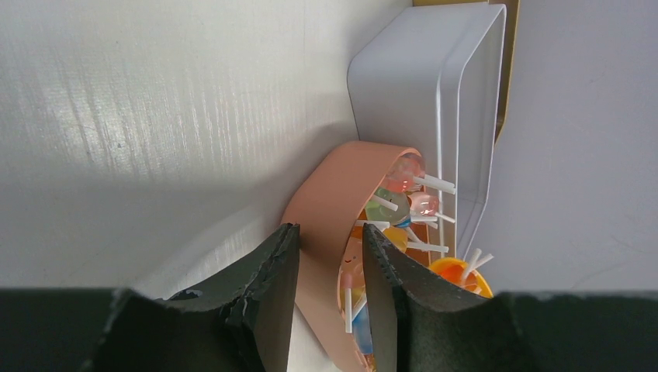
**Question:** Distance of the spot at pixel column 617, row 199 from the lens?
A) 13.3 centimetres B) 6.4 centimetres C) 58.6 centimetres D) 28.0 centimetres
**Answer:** C

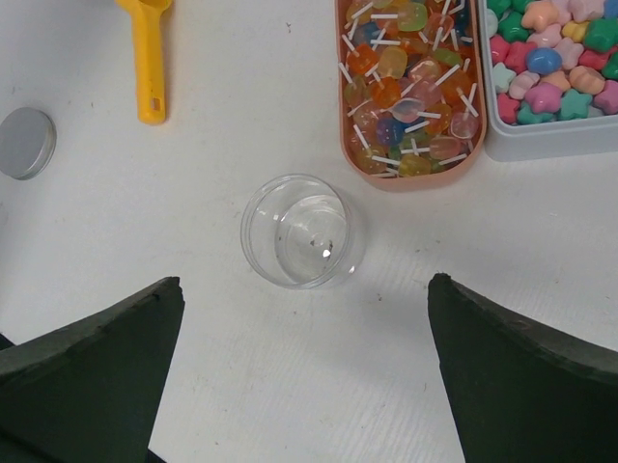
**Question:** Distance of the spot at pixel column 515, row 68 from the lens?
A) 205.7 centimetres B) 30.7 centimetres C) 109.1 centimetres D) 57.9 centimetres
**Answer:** B

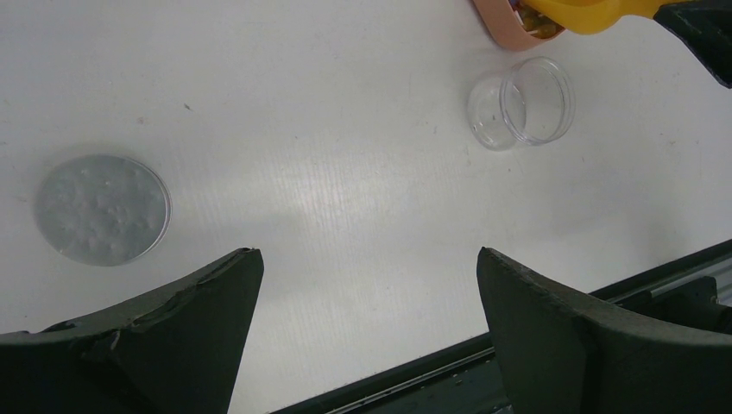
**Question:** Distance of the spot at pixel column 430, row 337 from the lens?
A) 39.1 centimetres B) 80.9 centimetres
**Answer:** A

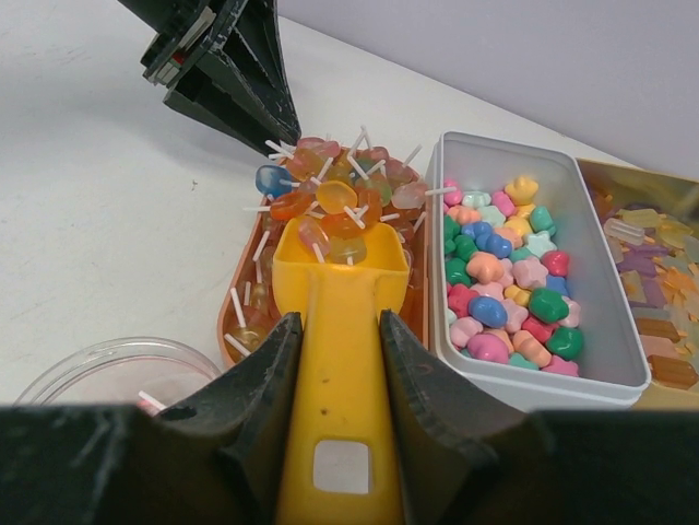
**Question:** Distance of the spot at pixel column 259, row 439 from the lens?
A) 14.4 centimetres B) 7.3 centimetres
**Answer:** B

